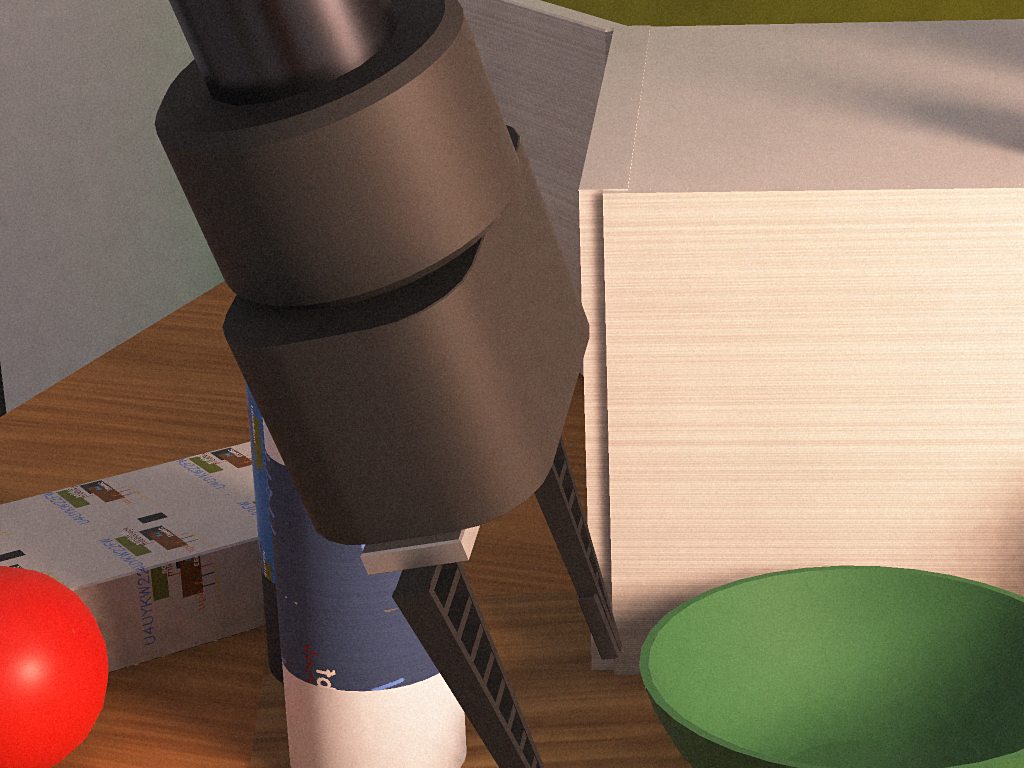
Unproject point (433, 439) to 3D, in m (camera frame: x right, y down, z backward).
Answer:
(-0.016, 0.012, -0.460)

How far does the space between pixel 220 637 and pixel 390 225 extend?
1.385 feet

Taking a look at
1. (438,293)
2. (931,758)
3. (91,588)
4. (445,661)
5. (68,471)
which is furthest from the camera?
(68,471)

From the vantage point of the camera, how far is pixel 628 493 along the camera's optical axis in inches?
30.58

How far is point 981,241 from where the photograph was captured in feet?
2.412

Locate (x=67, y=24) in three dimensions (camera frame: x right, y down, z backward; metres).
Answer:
(-0.644, -0.521, -3.201)

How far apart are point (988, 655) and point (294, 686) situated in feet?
0.761

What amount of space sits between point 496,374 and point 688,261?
294mm

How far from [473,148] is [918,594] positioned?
35.8cm

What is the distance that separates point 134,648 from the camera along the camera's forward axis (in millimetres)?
821

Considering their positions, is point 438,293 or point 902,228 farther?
point 902,228

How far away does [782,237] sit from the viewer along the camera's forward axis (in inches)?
29.15

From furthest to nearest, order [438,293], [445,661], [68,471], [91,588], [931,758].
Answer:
[68,471], [91,588], [931,758], [445,661], [438,293]

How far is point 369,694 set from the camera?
0.711m

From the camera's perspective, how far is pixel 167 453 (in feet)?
3.371

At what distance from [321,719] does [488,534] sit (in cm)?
21.9

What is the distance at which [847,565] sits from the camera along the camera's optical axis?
77.9cm

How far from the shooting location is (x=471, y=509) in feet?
1.539

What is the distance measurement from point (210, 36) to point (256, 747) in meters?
0.373

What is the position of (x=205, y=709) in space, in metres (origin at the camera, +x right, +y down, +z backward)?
(-0.109, 0.116, -0.789)

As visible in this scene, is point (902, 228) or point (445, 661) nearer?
point (445, 661)

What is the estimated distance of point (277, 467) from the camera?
2.288ft
